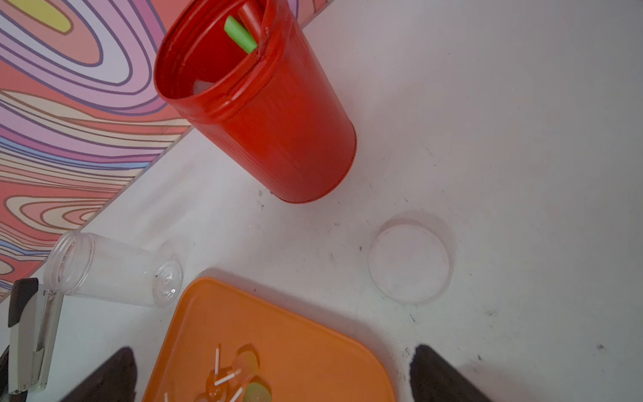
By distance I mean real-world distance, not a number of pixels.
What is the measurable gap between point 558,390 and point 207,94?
0.249 m

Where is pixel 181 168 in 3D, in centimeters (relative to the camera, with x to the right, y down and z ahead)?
(-21.0, -4.6, 39.6)

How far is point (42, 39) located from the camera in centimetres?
29.5

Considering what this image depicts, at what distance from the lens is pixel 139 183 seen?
16.99 inches

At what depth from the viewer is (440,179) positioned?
9.70 inches

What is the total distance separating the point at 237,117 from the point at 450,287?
182 millimetres

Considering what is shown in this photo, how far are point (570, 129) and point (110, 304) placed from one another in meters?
0.510

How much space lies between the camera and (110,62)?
344 mm

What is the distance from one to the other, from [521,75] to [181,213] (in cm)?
38.0

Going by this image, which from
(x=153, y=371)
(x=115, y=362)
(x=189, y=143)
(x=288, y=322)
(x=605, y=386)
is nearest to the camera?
(x=115, y=362)

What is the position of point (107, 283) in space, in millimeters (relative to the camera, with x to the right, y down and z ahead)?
(-209, 75, 247)

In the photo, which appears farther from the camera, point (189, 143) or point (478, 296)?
point (189, 143)

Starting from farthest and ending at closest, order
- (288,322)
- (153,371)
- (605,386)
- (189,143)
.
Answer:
(189,143) > (153,371) > (288,322) > (605,386)

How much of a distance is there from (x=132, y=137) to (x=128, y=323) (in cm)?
27.3

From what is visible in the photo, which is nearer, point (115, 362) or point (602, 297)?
point (115, 362)

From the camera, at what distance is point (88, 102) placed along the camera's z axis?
1.193ft

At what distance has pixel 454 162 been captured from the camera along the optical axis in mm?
248

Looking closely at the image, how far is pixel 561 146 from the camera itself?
0.737 ft

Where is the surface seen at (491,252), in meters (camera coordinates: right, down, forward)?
(0.112, 0.033, 0.215)

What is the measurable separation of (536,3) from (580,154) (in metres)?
0.140

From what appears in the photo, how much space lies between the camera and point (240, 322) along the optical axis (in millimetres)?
263

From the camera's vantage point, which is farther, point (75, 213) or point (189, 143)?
point (75, 213)

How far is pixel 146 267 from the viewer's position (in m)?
0.292
